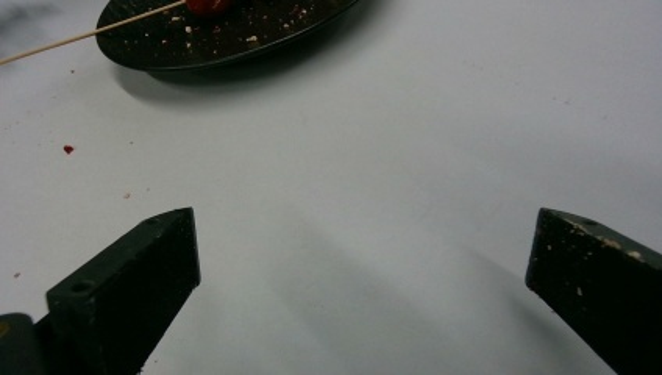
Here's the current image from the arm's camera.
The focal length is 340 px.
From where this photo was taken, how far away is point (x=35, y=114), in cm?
I'd estimate 22.6 cm.

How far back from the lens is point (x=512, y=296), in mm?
Somewhere near 106 mm.

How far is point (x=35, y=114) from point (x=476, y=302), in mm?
Roughly 285 mm in a straight line.

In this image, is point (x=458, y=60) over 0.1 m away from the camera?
Yep

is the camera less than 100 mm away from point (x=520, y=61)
Nope

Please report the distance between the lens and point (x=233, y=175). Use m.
0.159 m from the camera.

